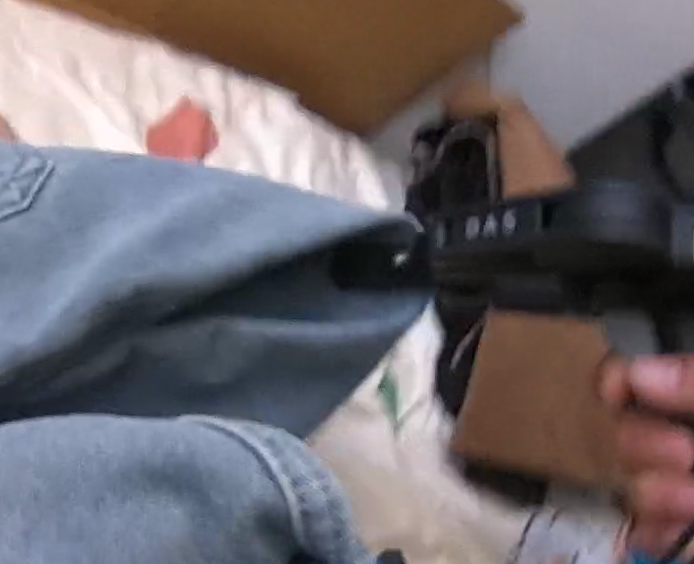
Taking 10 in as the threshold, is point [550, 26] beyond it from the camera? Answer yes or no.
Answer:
yes
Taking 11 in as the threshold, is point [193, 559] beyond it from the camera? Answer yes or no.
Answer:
no
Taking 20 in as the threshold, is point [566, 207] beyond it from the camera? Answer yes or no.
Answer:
no
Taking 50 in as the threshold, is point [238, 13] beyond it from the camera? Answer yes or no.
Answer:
no
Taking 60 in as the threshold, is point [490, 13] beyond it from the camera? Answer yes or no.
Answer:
no
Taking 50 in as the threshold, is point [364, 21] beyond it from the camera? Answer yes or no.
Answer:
no
